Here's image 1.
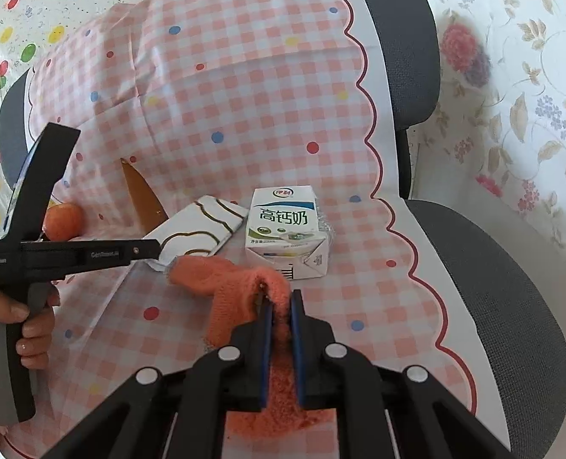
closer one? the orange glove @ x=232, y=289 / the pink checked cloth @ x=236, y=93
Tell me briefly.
Going with the orange glove.
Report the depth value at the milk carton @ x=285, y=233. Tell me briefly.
The camera is 8.8 inches from the milk carton @ x=285, y=233.
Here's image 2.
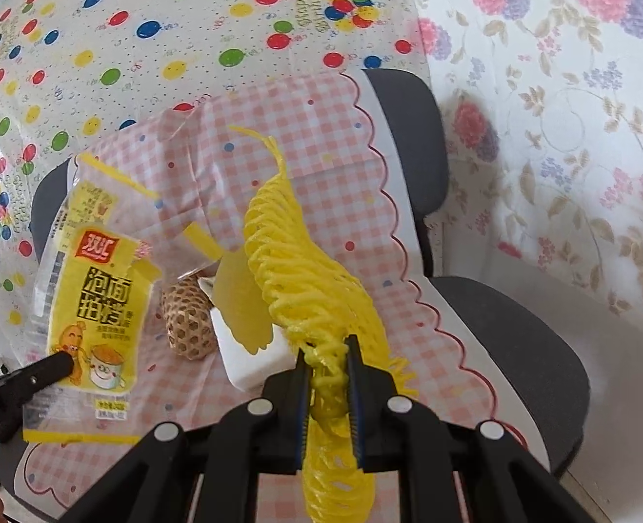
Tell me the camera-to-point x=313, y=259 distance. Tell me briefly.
Estimated at 5.0 inches.
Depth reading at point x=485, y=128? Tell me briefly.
Its depth is about 20.8 inches.
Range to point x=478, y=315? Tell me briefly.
12.9 inches.
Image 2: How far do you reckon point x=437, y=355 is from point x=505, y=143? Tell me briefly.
18.4 inches
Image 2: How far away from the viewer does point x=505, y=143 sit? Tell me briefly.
Roughly 19.4 inches.
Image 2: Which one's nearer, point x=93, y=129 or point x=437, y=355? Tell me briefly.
It looks like point x=437, y=355 is nearer.
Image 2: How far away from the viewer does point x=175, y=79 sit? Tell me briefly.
19.2 inches or so.
